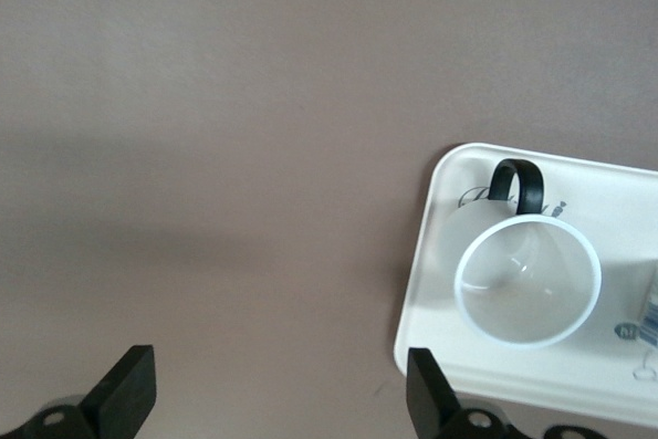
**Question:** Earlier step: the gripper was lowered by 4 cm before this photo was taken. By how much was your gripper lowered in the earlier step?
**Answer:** It was lowered by 4 cm.

**Question:** Relative to where the hand is now, is the tray at column 424, row 270 left or right? Use a full sentence.
**Answer:** The tray at column 424, row 270 is positioned to the gripper's right.

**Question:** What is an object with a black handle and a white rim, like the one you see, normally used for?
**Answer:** It is normally used for drinking beverages.

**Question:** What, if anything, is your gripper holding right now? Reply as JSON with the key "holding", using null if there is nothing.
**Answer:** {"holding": null}

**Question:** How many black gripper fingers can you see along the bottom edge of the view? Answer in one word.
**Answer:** Two

**Question:** Relative to where the hand is now, is the cup at column 528, row 283 left or right? Use a full sentence.
**Answer:** To bring the tool in line with the cup at column 528, row 283, nudge it right.

